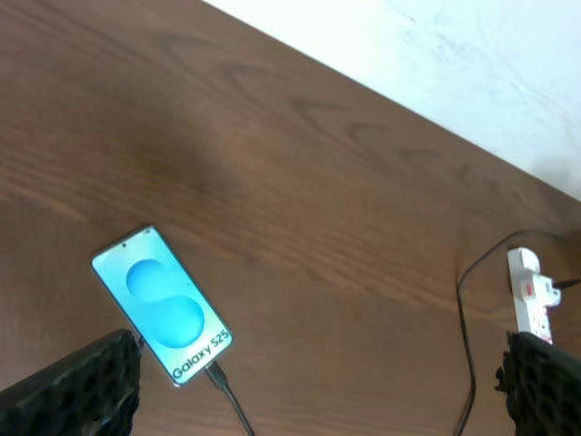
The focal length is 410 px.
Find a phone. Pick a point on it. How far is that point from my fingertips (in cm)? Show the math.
Where the fingertips would meet: pixel (315, 355), depth ≈ 9.5 cm
Phone: pixel (145, 278), depth ≈ 38.8 cm
Ahead = object depth - fingertip depth = 38.8 - 9.5 = 29.3 cm
Right of the fingertips ≈ -16.6 cm
Down from the fingertips ≈ 3.1 cm
Straight-line distance = sqrt(ahead^2 + right^2 + down^2) = sqrt(29.3^2 + (-16.6)^2 + 3.1^2) = 33.8 cm
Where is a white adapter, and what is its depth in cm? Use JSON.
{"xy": [537, 297], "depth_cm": 65.2}
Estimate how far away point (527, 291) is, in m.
0.666
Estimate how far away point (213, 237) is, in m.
0.448
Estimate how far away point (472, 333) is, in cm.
61.5
